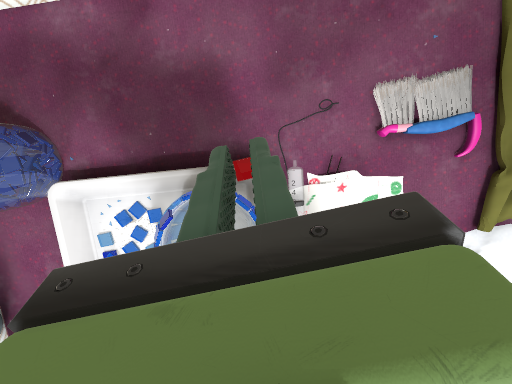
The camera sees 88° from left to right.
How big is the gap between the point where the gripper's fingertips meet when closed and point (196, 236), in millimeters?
97

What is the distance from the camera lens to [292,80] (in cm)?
27.8

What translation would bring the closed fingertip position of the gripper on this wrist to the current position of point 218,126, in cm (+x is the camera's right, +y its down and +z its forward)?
(-3.1, -4.7, 10.3)

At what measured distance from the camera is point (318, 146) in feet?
0.947

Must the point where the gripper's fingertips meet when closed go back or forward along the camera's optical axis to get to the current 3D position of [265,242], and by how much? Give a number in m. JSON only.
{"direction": "back", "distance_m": 0.114}

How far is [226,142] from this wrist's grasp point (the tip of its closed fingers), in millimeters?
113

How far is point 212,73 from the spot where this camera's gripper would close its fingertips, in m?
0.142

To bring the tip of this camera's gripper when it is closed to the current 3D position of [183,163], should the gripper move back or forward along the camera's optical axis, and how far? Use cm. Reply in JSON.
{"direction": "forward", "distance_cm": 11.1}

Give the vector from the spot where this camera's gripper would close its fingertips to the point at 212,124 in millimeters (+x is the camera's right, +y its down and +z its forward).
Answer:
(-37, -49, 103)

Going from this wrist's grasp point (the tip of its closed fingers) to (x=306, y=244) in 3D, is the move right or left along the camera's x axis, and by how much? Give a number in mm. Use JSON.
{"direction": "right", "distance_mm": 22}

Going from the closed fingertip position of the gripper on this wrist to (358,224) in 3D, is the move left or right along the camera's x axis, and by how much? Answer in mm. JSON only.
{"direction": "right", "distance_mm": 36}

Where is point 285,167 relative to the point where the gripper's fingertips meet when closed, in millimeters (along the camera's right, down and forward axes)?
(42, -3, 109)

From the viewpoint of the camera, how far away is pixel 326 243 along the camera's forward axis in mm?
65

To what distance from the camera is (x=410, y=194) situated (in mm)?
73

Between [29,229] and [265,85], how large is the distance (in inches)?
12.50

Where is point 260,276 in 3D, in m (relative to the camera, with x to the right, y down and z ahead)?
(0.001, 0.019, 0.061)

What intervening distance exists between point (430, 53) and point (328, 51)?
10.3cm

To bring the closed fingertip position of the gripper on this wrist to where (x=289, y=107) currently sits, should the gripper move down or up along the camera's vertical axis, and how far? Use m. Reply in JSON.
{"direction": "up", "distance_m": 0.066}

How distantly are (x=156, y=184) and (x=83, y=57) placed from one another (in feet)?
0.498

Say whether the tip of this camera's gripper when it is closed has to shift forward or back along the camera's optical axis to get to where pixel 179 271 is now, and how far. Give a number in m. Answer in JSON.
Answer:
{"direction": "back", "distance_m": 0.116}
